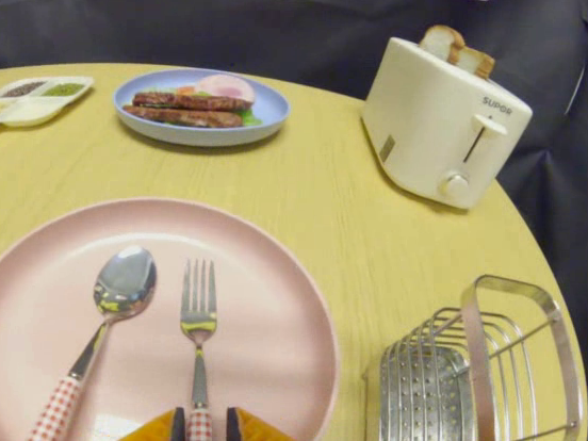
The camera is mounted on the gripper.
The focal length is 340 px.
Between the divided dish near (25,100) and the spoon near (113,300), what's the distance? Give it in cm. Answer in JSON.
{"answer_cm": 34.6}
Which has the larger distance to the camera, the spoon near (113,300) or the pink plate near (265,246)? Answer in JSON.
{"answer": "pink plate"}
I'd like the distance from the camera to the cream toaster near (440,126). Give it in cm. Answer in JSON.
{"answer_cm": 29.0}
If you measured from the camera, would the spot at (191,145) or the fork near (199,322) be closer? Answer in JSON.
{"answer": "fork near (199,322)"}
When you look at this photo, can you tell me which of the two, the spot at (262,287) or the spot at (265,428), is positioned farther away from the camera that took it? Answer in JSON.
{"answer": "spot at (262,287)"}
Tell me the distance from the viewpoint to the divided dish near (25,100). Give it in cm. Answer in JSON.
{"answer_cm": 29.6}
